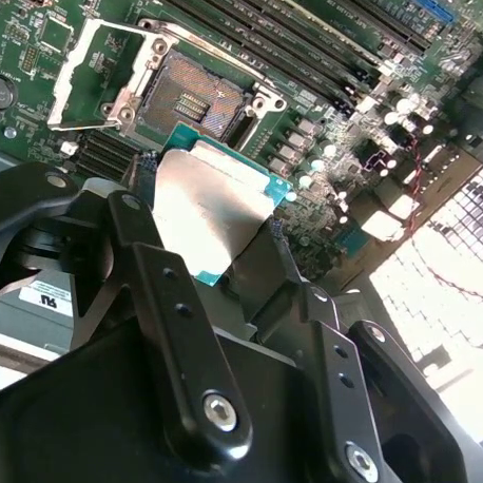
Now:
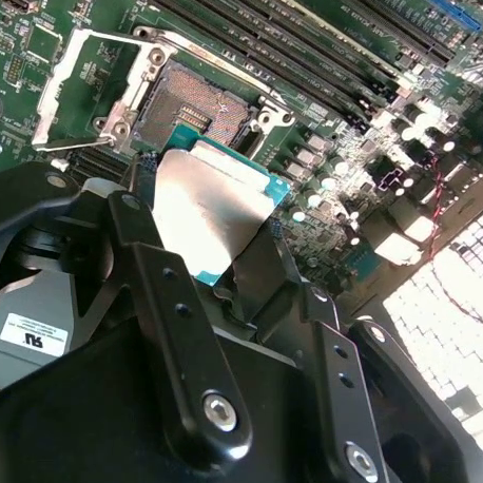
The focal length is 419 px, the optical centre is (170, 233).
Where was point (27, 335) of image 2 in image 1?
[43, 297]
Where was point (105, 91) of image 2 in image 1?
[112, 78]
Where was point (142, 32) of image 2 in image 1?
[147, 24]
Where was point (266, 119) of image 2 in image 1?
[260, 105]
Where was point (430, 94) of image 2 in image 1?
[410, 81]
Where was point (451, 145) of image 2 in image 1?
[430, 128]
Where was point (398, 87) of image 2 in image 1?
[380, 74]
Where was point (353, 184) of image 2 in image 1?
[341, 165]
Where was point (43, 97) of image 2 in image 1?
[59, 80]
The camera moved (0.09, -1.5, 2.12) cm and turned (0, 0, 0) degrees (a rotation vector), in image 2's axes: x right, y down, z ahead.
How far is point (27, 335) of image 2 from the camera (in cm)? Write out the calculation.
Match in image 1: (43, 297)
Lens distortion: small
With the camera's turn undone = (43, 297) rotated by (0, 0, 0) degrees = (43, 297)
Parallax in y = 297 − 335 = -38 px
Pixels from centre = 297 − 233 = 64 px
Depth = (focal length × move down − pixels from centre × move ahead) ÷ parallax = (419 × (-1.5) − 64 × 2.12) ÷ (-38) = (-628.5 − 135.68) ÷ (-38) = -764.18 ÷ (-38) = 20.1 cm
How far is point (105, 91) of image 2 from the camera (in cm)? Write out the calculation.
Match in image 1: (112, 78)
Lens distortion: small
With the camera's turn undone = (112, 78) rotated by (0, 0, 0) degrees = (112, 78)
Parallax in y = 78 − 91 = -13 px
Pixels from centre = 78 − 233 = -155 px
Depth = (focal length × move down − pixels from centre × move ahead) ÷ parallax = (419 × (-1.5) − (-155) × 2.12) ÷ (-13) = (-628.5 − (-328.6)) ÷ (-13) = -299.9 ÷ (-13) = 23.1 cm
